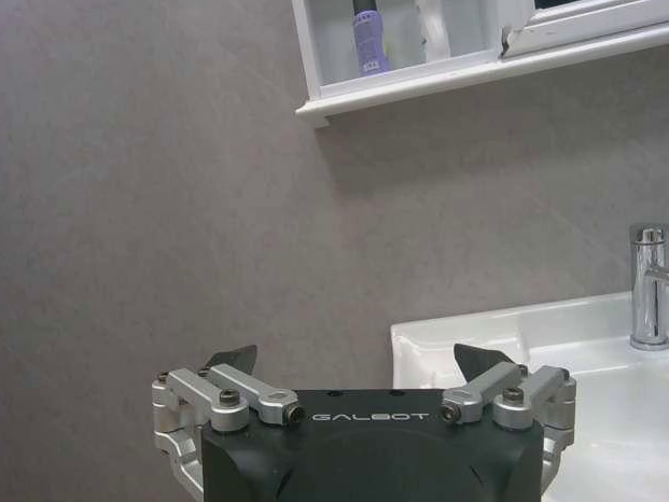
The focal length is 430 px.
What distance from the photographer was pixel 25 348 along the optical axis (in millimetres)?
872

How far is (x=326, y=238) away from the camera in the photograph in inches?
29.50

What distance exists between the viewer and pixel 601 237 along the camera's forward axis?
69.0 centimetres

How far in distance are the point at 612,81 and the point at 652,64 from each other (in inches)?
2.29

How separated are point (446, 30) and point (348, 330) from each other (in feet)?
1.668

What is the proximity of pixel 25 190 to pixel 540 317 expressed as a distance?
0.972 meters

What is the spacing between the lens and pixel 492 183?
698 millimetres

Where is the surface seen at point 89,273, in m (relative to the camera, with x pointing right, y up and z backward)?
(-0.478, -0.043, -0.823)

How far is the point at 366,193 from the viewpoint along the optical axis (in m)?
0.728

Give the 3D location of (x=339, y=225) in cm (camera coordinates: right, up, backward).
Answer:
(0.9, 4.4, -74.3)

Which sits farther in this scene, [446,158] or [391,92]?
[446,158]

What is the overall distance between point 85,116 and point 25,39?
6.81 inches

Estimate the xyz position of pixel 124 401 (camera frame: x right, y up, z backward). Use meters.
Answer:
(-0.430, -0.308, -0.860)

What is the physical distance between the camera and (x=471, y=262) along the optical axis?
2.371 ft

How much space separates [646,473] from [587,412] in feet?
0.301

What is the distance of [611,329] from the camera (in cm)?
67.7

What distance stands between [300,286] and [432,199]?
278mm

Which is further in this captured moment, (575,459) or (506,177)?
(506,177)

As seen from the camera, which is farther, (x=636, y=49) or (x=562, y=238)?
(x=562, y=238)

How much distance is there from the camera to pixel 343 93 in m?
0.613

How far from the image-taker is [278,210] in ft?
2.472
